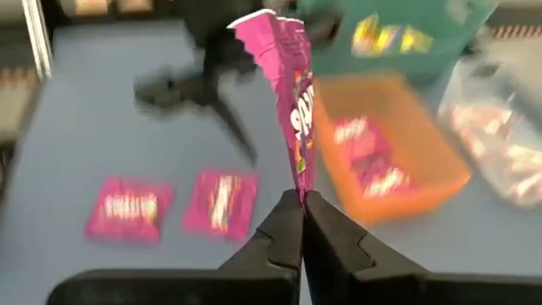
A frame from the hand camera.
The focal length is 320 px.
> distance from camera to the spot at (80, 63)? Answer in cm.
51.7
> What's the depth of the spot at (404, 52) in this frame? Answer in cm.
45.5
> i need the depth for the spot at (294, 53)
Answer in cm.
10.1
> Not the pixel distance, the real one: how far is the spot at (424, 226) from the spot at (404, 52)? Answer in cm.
24.7
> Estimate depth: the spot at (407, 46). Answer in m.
0.531
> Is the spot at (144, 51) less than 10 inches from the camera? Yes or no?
no
